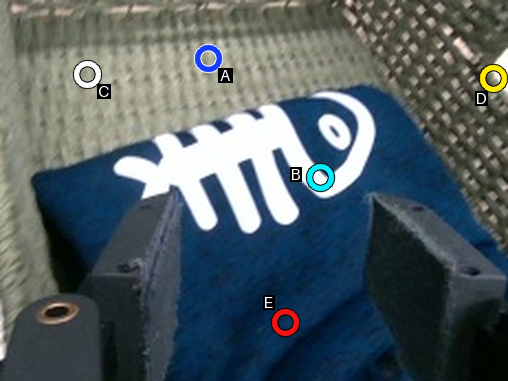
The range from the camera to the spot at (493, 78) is 0.28 meters.
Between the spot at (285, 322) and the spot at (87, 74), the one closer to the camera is the spot at (285, 322).
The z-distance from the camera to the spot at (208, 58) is 0.33 meters.
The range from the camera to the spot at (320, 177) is 0.24 meters.
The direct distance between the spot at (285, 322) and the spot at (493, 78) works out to 0.19 meters.
